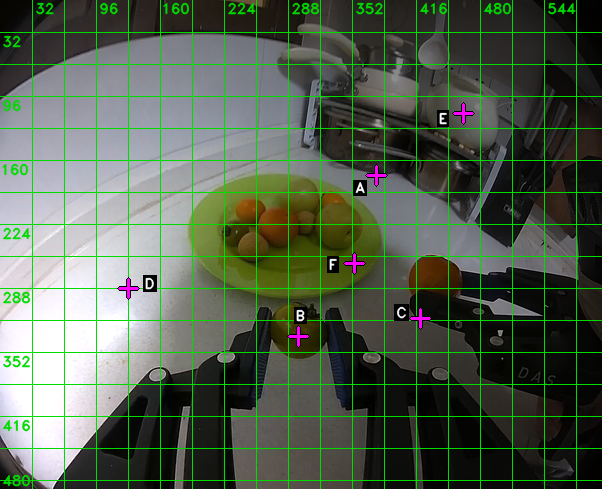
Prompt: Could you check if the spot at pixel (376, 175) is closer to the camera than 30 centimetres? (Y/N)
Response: N

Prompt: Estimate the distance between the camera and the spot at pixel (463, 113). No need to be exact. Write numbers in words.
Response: twenty-five centimetres

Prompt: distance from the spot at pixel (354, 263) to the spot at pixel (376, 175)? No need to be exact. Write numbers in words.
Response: twenty-nine centimetres

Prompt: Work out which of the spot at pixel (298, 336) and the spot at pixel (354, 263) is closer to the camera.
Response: the spot at pixel (298, 336)

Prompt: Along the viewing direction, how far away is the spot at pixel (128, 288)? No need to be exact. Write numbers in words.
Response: eighteen centimetres

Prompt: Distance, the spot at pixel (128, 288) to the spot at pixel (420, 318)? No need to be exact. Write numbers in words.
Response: twenty-five centimetres

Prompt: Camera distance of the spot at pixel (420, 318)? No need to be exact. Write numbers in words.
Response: thirteen centimetres

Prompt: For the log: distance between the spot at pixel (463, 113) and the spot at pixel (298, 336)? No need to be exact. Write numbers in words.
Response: forty-one centimetres

